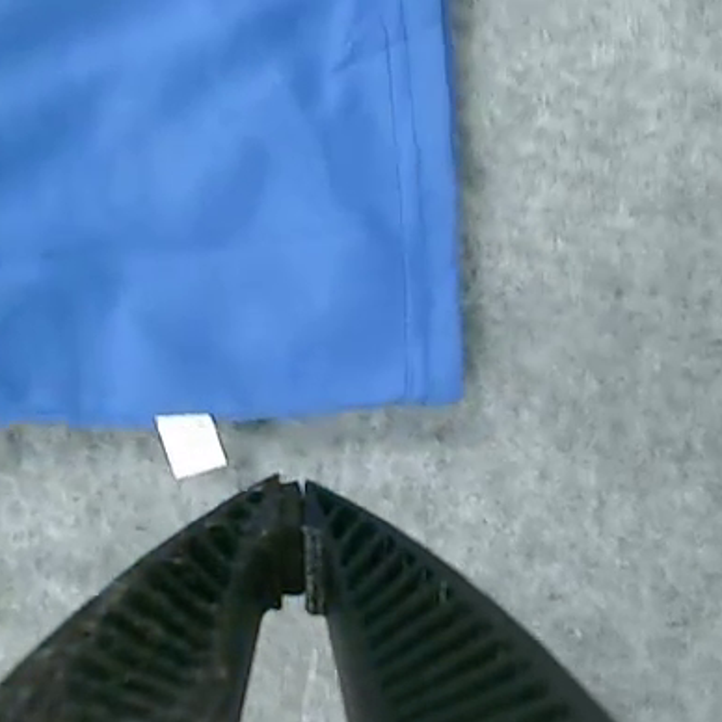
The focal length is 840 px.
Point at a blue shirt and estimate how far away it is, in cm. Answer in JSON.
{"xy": [127, 177], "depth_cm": 23.6}
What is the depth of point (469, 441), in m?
0.270
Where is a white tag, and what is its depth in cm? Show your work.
Pixel: (192, 443)
Edges: (165, 450), (218, 432)
Size in pixels = √((218 - 165)² + (450 - 432)²) = 56 px
Actual size ≈ 1.7 cm
Depth = focal length · actual size / size in pixels = 840 · 1.7 / 56 = 25.5 cm
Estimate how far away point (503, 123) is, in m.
0.267
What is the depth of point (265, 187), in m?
0.239
